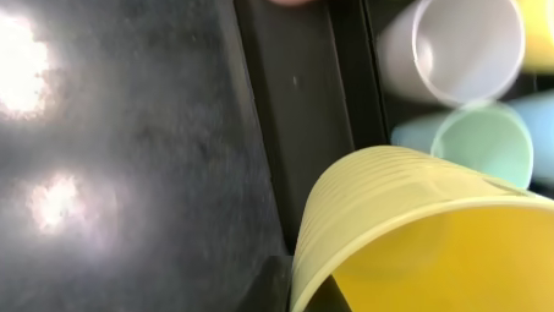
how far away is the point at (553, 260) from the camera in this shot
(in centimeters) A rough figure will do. That's 10 cm.
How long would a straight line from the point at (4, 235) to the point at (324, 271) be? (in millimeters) Looks like 279 mm.
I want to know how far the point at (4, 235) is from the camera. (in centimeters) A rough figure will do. I'd estimate 27 cm.
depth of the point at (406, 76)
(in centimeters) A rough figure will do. It's roughly 25 cm from the lens.
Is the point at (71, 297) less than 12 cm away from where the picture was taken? No.
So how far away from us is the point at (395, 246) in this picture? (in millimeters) That's 149 mm.
